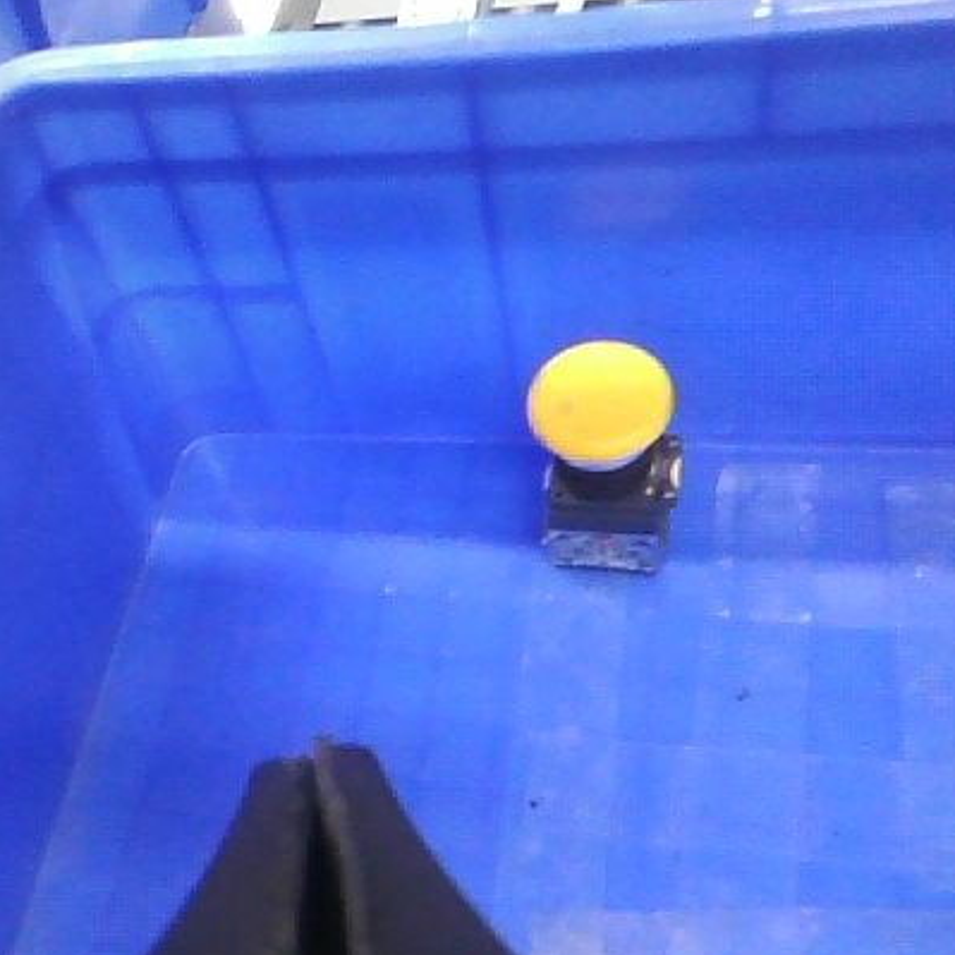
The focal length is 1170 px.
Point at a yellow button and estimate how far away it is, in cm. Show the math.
Pixel: (601, 398)
Opposite edges: (553, 449), (649, 353)
Apparent span = sqrt((649 - 553)**2 + (449 - 353)**2) = 136 px
Real span ~ 3.6 cm
Depth = focal length * real span / apparent span = 1170 * 3.6 / 136 = 31.0 cm
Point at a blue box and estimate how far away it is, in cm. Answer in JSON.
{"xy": [135, 489], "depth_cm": 39.9}
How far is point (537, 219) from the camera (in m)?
0.309
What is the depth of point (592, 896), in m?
0.298
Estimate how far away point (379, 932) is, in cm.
8.2
